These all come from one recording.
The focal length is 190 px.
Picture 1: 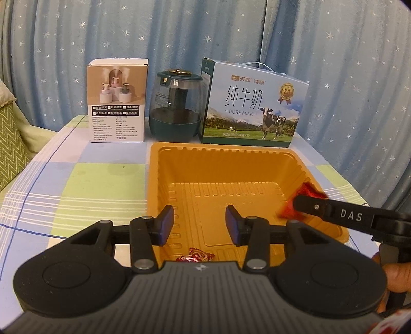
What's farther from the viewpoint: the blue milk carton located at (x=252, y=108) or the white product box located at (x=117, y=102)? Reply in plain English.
It would be the blue milk carton.
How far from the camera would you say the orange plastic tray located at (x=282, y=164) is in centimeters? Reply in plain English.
About 35.4cm from the camera.
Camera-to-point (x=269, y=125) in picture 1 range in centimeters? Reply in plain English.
Depth: 48.5cm.
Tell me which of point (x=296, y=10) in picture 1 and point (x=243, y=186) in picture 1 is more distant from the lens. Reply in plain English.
Point (x=296, y=10) in picture 1, by depth.
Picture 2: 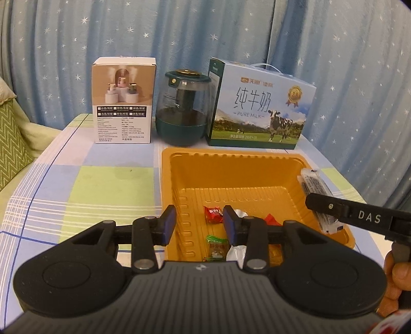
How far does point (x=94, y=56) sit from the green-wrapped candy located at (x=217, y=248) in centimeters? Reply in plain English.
Roughly 82.8cm in a straight line.
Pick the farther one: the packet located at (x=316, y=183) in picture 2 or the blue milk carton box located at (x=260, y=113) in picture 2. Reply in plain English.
The blue milk carton box is further away.
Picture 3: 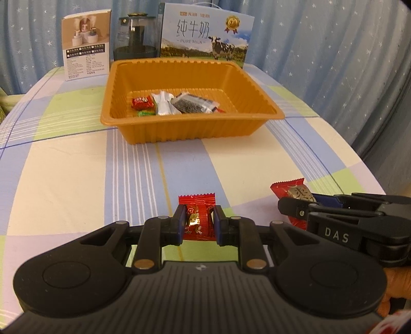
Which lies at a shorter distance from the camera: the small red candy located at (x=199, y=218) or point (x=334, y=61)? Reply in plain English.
The nearer one is the small red candy located at (x=199, y=218).
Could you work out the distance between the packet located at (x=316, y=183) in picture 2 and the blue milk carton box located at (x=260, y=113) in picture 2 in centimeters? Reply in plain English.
Best guess: 28.4cm.
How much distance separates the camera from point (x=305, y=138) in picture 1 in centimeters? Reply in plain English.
Looks like 72.0cm.
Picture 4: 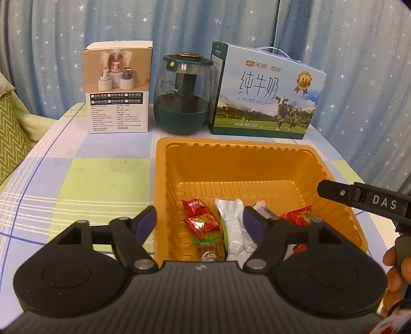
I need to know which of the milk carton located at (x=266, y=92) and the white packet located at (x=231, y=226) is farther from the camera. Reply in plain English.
the milk carton
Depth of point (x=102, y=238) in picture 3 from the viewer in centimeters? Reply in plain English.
The depth is 7.9cm.
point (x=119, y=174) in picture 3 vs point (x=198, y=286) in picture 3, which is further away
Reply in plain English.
Point (x=119, y=174) in picture 3 is further away.
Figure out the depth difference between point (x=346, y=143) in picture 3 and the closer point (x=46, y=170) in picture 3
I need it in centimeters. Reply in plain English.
18.7cm, approximately.
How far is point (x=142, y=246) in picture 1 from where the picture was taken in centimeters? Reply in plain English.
That's 7.2cm.
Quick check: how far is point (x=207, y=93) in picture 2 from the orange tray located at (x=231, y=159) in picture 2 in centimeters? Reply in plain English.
About 16.6cm.
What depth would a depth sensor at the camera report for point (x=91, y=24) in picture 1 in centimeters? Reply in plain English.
It's 55.2cm away.
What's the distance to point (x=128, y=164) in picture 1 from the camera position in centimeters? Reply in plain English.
Close to 36.3cm.
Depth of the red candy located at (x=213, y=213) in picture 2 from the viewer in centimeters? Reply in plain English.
Maybe 27.0cm.
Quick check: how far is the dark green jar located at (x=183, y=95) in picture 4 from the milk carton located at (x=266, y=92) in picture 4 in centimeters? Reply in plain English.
Roughly 18.3cm in a straight line.
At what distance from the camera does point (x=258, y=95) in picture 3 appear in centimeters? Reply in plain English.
It's roughly 32.9cm from the lens.
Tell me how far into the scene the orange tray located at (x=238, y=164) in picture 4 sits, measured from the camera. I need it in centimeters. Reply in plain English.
Approximately 29.6cm.
